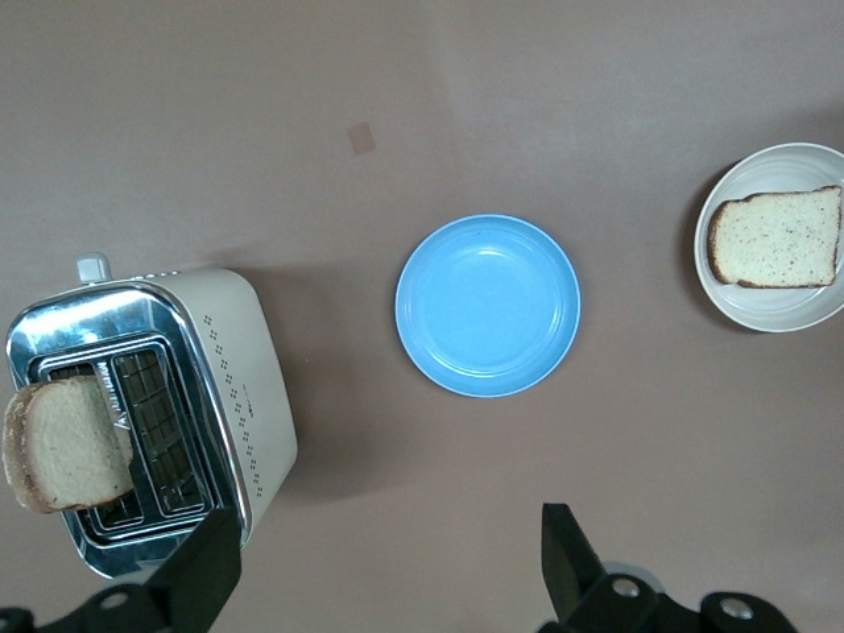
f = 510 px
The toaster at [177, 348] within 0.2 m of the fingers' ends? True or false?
False.
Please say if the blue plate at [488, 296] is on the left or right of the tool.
Right.
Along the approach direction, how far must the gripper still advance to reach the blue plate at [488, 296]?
Approximately 15.9 in.
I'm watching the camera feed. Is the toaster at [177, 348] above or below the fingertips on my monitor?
Above.
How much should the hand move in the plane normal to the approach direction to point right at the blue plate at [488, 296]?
3.1 in to the right / 2.2 in up.
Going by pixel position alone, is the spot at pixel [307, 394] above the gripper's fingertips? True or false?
True.
